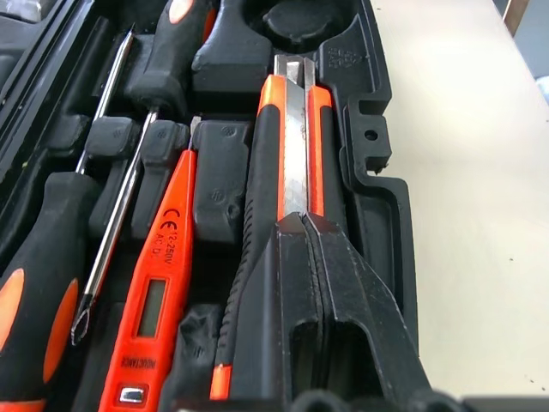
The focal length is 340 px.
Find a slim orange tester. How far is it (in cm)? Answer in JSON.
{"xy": [154, 292], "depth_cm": 10.5}
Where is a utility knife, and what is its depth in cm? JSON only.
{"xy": [292, 138], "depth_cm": 12.2}
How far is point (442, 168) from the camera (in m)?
0.145
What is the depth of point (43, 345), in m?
0.100
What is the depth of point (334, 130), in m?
0.131
